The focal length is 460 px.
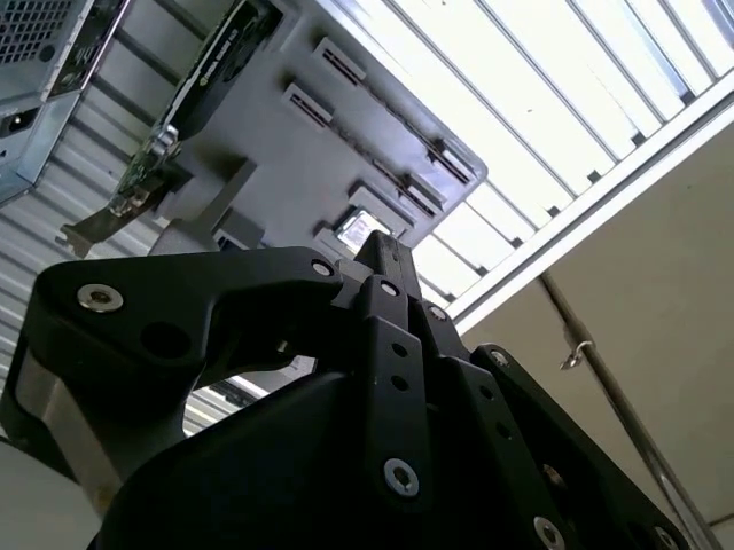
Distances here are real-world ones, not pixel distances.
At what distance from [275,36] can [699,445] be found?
215.7cm

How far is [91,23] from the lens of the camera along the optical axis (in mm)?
272

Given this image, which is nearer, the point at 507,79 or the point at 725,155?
the point at 507,79

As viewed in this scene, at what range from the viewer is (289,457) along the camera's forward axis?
0.216 feet

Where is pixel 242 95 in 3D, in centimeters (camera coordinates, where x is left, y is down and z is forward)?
(8.9, -12.9, 32.5)

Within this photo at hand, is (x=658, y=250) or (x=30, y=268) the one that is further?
(x=658, y=250)

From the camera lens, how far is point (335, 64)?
0.300 metres

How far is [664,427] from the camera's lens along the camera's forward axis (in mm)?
1701

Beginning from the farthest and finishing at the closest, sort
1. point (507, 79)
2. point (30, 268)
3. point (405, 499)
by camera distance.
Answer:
point (30, 268), point (507, 79), point (405, 499)

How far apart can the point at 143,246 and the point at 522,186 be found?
330mm

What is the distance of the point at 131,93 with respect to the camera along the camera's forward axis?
1.095ft

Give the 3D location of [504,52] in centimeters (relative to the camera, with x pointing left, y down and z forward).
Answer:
(-9.6, -15.5, 31.4)

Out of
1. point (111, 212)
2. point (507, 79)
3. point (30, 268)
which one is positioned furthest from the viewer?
point (30, 268)

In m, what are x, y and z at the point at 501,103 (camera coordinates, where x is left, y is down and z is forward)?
(-0.100, -0.126, 0.332)

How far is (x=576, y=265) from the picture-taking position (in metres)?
1.314

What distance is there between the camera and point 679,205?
3.968 feet

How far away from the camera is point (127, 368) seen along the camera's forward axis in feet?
0.214

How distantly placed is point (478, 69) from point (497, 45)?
0.062ft

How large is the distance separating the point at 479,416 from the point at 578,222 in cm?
34.9

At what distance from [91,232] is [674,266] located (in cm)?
149.4

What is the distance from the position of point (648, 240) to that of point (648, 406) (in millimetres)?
724

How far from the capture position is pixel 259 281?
96mm
